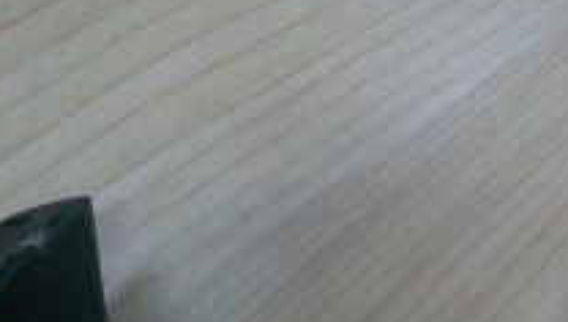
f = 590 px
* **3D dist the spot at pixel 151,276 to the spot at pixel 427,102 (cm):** 6
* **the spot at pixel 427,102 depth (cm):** 11
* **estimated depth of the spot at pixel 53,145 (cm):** 12
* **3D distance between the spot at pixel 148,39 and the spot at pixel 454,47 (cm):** 6
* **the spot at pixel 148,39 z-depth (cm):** 13
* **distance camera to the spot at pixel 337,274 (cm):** 10
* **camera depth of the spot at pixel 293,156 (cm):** 11
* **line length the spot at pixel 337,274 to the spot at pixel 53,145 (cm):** 6
